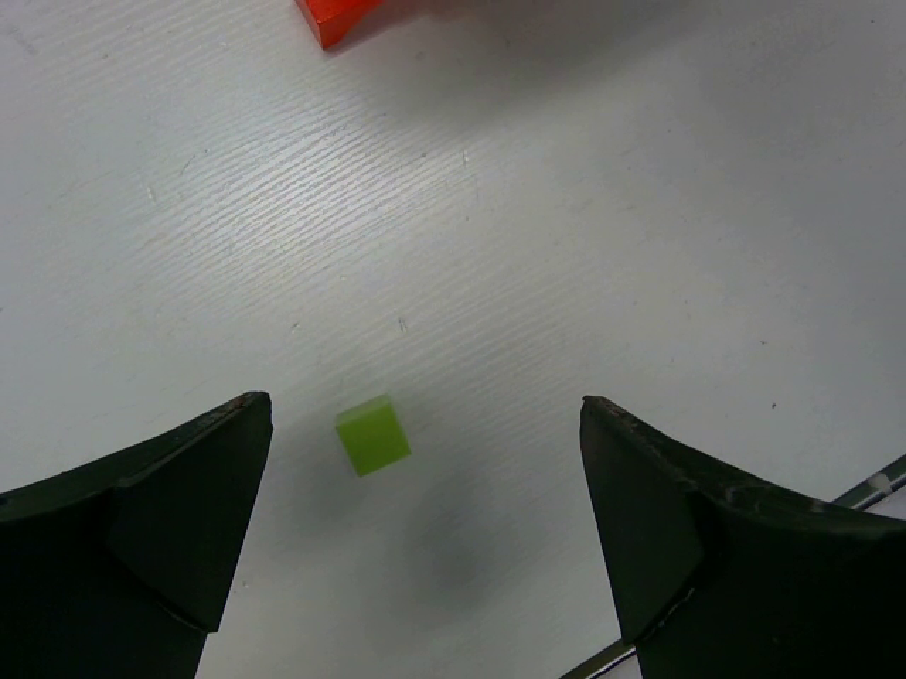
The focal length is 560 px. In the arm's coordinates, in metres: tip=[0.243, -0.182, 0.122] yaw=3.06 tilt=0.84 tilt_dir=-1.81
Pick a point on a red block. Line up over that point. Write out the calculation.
Red block: at (329, 31)
Where the gripper would land: (390, 366)
Error right in the image ~ -0.028 m
Error up in the image ~ 0.142 m
Image right, in the arm's axes = (cos(yaw), sin(yaw)) = (cos(3.06), sin(3.06)) = (-0.997, 0.082)
Image up, in the arm's axes = (-sin(yaw), cos(yaw)) = (-0.082, -0.997)
Move = error right * image right + error up * image up = -0.028 * (-0.997, 0.082) + 0.142 * (-0.082, -0.997) = (0.016, -0.144) m
Target = tip + move = (0.243, -0.182) + (0.016, -0.144) = (0.259, -0.326) m
Length of the move = sqrt(0.016**2 + (-0.144)**2) = 0.145 m
Already lined up (within 0.02 m)? 0.145 >= 0.02, so no
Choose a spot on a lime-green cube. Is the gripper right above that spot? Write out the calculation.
Lime-green cube: at (370, 430)
Where the gripper would land: (390, 366)
Error right in the image ~ -0.011 m
Error up in the image ~ -0.027 m
Image right, in the arm's axes = (cos(yaw), sin(yaw)) = (cos(3.06), sin(3.06)) = (-0.997, 0.082)
Image up, in the arm's axes = (-sin(yaw), cos(yaw)) = (-0.082, -0.997)
Move = error right * image right + error up * image up = -0.011 * (-0.997, 0.082) + (-0.027) * (-0.082, -0.997) = (0.013, 0.026) m
Target = tip + move = (0.243, -0.182) + (0.013, 0.026) = (0.256, -0.156) m
Length of the move = sqrt(0.013**2 + 0.026**2) = 0.029 m
Lined up (within 0.02 m)? 0.029 >= 0.02, so no
